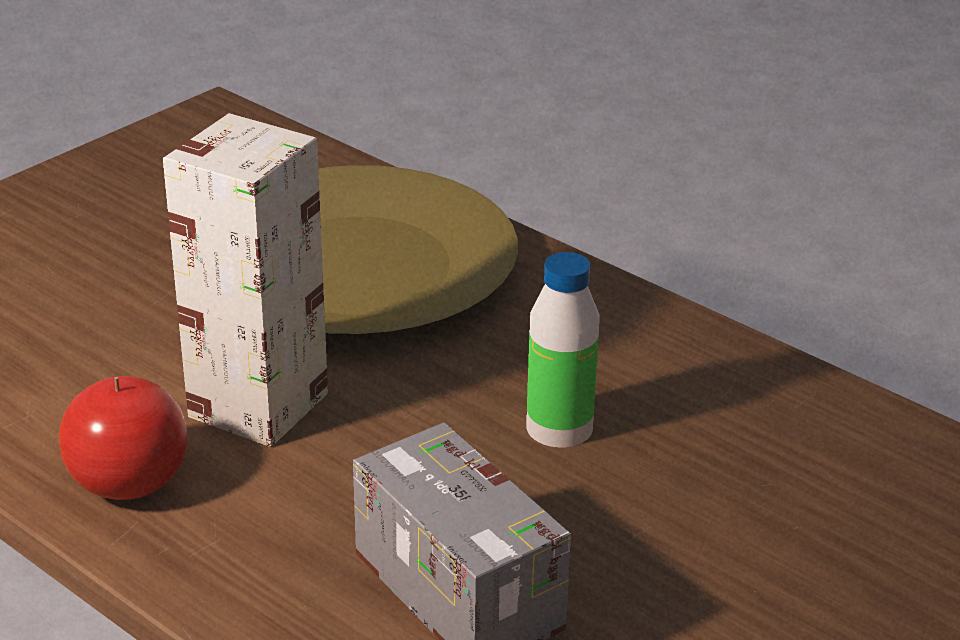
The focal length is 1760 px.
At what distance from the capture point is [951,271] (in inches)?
118.05

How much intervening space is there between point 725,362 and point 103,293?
0.482m

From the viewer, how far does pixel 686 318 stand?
53.25 inches

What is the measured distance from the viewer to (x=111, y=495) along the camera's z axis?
1138 mm

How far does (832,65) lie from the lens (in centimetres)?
366.6

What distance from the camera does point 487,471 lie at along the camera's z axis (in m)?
1.070

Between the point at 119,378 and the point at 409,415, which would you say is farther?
the point at 409,415

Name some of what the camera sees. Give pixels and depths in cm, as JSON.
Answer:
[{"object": "box", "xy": [460, 540], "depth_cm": 101.7}]

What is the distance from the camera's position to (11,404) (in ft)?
4.099

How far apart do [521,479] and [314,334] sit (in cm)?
17.6

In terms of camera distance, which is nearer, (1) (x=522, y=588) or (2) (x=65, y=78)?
(1) (x=522, y=588)

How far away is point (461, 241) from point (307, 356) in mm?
247

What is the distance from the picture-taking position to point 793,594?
3.596 ft

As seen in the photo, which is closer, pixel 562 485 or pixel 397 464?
pixel 397 464

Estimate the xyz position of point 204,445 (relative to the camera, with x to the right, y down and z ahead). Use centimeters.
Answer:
(-19.0, 8.6, 121.3)

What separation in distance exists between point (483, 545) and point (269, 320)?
241 millimetres

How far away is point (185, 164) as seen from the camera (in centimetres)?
111.7

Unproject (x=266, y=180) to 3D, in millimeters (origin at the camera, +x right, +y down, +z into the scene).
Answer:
(-134, -88, 1108)
